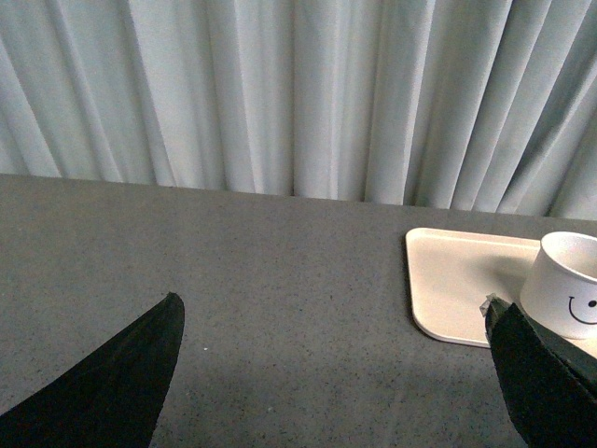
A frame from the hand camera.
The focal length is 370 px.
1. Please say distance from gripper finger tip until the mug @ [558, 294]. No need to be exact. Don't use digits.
Thirty-seven centimetres
